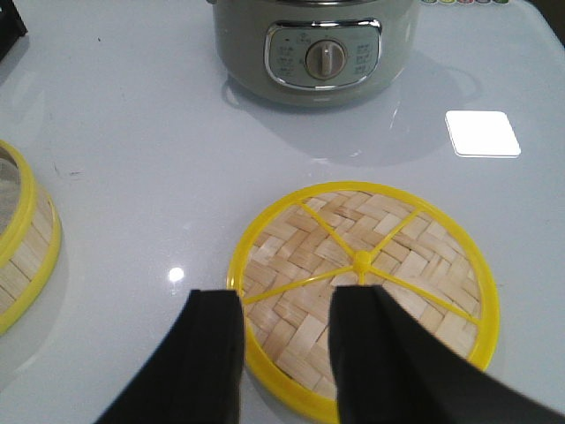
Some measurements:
Who is nearer to the camera, point (546, 326) or point (227, 120)? -> Point (546, 326) is in front.
Who is nearer to the camera, point (382, 136) or point (110, 264)? -> Point (110, 264) is in front.
Who is nearer to the camera, point (133, 200) or point (375, 226)? -> Point (375, 226) is in front.
what is distance of point (240, 137) to the camera
Use inches. -> Roughly 19.6 inches from the viewpoint.
distance from point (227, 120) to point (546, 326) in inches? -> 14.9 inches
Point (375, 226) from point (110, 264), distance in inches? -> Somewhere around 9.4 inches.
